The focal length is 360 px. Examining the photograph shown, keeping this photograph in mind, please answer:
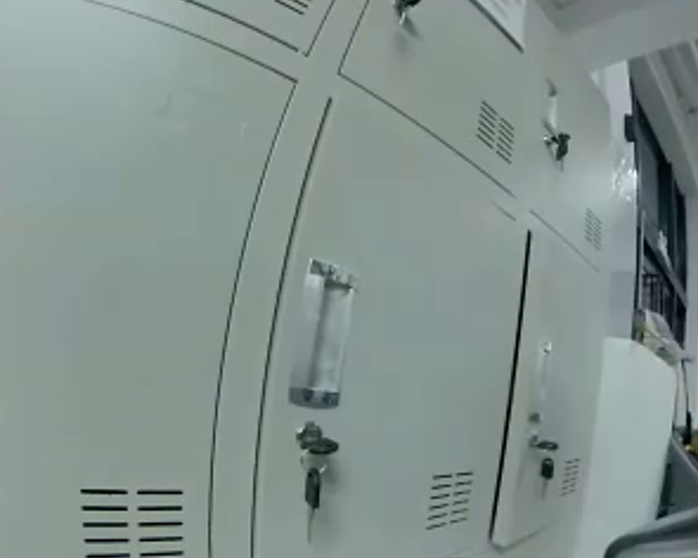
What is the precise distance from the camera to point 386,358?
1.007 feet

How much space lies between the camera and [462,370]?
1.151ft

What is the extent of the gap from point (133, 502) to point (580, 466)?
0.624 meters

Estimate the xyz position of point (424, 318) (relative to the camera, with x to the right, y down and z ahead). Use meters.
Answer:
(0.070, 0.035, 0.335)

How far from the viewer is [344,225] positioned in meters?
0.308

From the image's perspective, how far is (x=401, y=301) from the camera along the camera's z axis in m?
0.324

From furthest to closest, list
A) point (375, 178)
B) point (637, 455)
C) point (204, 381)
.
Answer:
point (637, 455)
point (375, 178)
point (204, 381)

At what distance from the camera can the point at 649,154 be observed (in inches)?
151.72

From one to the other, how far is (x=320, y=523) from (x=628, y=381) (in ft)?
2.040

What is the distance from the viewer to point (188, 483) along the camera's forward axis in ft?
0.711

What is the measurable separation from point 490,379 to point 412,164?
0.246 metres

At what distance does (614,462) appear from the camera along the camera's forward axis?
0.494 m

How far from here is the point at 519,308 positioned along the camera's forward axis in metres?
0.416

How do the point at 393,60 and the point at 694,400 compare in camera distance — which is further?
the point at 694,400

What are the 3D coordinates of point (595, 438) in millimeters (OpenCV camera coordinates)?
(442, 276, 500)

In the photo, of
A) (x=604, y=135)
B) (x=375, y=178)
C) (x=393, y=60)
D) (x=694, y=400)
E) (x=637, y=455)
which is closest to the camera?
(x=375, y=178)

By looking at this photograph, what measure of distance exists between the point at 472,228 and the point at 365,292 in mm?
160

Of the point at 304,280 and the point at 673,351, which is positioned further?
the point at 673,351

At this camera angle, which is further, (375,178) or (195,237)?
(375,178)

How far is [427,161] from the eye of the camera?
0.367m

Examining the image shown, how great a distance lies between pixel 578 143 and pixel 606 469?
62.5 cm

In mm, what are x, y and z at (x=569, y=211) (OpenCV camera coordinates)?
(340, -127, 517)

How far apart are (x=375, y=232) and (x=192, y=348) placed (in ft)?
0.563
